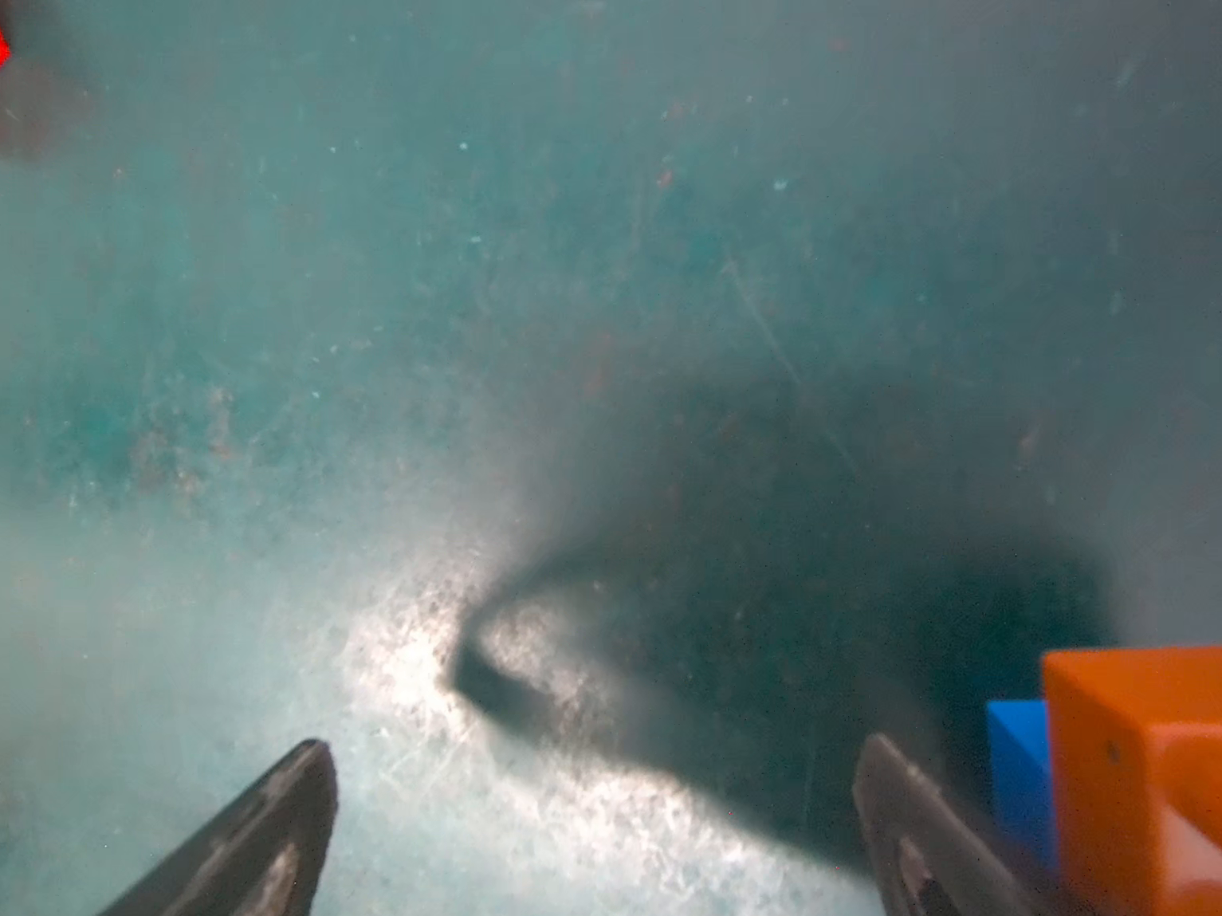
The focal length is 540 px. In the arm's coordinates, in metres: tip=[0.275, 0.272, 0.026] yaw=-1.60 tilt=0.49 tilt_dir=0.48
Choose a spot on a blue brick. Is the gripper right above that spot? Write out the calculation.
Blue brick: pixel (1019, 771)
Where the gripper would land: (598, 732)
Gap right in the picture ≈ 0.068 m
Gap up in the picture ≈ 0.009 m (measured in the arm's xy plane; from this camera angle, the point appears below the landing spot)
Picture right, in the arm's axes = (cos(yaw), sin(yaw)) = (cos(-1.60), sin(-1.60)) = (-0.029, -1.000)
Picture up, in the arm's axes = (-sin(yaw), cos(yaw)) = (1.000, -0.029)
Move = gap right · picture right + gap up · picture up = 0.068 · (-0.029, -1.000) + 0.009 · (1.000, -0.029) = (0.007, -0.068) m
Goal = tip + move = (0.275, 0.272) + (0.007, -0.068) = (0.282, 0.204) m
Distance to move = √(0.007² + (-0.068)²) = 0.068 m
Lined up (within 0.02 m)? 0.068 ≥ 0.02, so no
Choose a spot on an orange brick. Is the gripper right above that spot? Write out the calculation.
Orange brick: pixel (1197, 788)
Where the gripper would land: (598, 732)
Gap right in the picture ≈ 0.069 m
Gap up in the picture ≈ 0.023 m (measured in the arm's xy plane; from this camera angle, the point appears below the landing spot)
Picture right, in the arm's axes = (cos(yaw), sin(yaw)) = (cos(-1.60), sin(-1.60)) = (-0.029, -1.000)
Picture up, in the arm's axes = (-sin(yaw), cos(yaw)) = (1.000, -0.029)
Move = gap right · picture right + gap up · picture up = 0.069 · (-0.029, -1.000) + 0.023 · (1.000, -0.029) = (0.021, -0.070) m
Goal = tip + move = (0.275, 0.272) + (0.021, -0.070) = (0.296, 0.202) m
Distance to move = √(0.021² + (-0.070)²) = 0.073 m
Lined up (within 0.02 m)? 0.073 ≥ 0.02, so no
